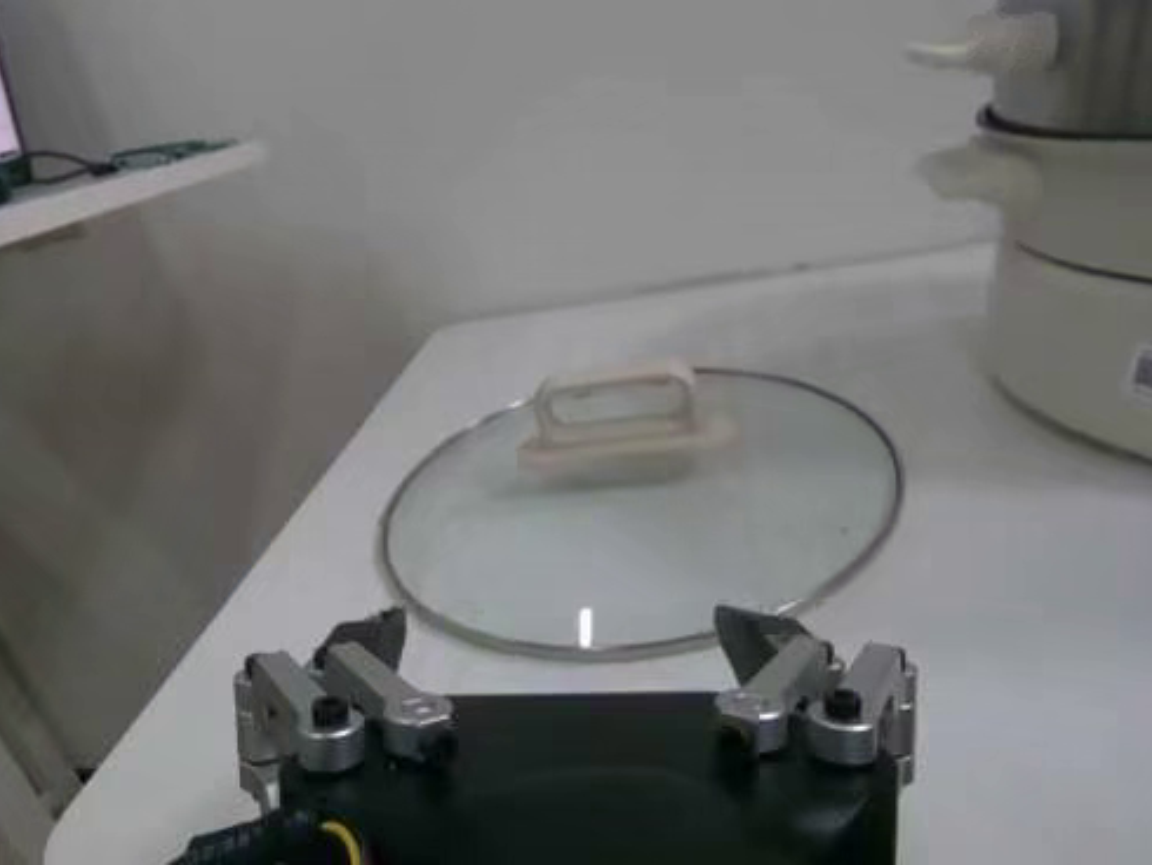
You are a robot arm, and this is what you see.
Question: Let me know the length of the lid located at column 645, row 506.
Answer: 27 cm

